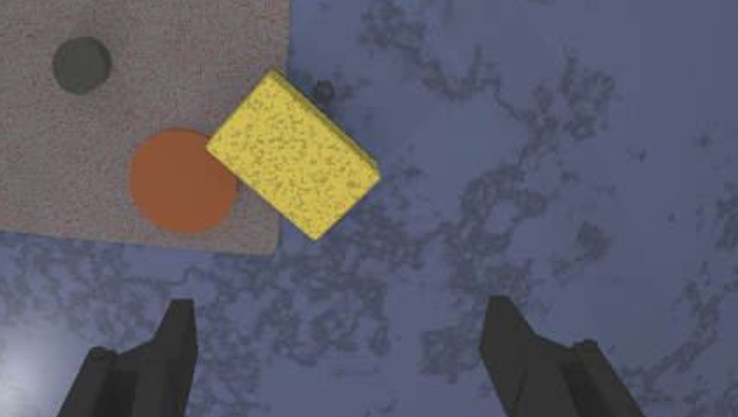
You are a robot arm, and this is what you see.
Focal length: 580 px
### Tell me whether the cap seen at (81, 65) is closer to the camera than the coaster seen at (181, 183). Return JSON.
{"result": true}

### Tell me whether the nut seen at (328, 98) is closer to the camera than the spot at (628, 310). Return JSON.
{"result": true}

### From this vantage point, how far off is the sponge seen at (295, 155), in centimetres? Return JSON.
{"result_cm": 41.3}

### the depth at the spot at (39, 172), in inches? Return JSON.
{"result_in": 17.3}

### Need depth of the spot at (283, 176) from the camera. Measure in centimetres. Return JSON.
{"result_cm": 41.8}

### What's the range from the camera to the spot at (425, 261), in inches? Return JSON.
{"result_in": 19.8}

